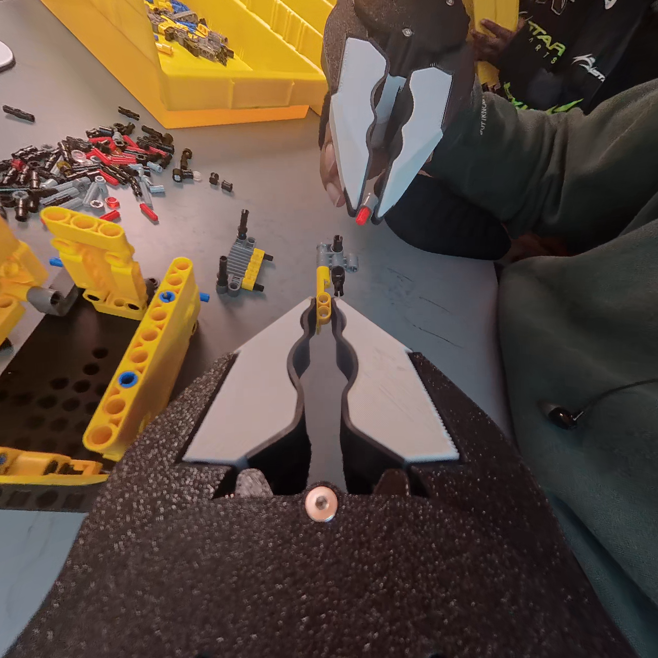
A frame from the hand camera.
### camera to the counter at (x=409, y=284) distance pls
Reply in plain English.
In camera coordinates, the counter at (x=409, y=284) has a depth of 26.8 centimetres.

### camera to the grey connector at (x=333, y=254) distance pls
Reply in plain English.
In camera coordinates, the grey connector at (x=333, y=254) has a depth of 15.4 centimetres.

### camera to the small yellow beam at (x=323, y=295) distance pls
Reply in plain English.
In camera coordinates, the small yellow beam at (x=323, y=295) has a depth of 14.2 centimetres.

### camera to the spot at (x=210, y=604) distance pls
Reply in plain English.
In camera coordinates, the spot at (x=210, y=604) has a depth of 4.1 centimetres.

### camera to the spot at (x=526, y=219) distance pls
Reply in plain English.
In camera coordinates, the spot at (x=526, y=219) has a depth of 32.3 centimetres.

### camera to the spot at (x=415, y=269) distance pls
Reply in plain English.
In camera coordinates, the spot at (x=415, y=269) has a depth of 28.4 centimetres.

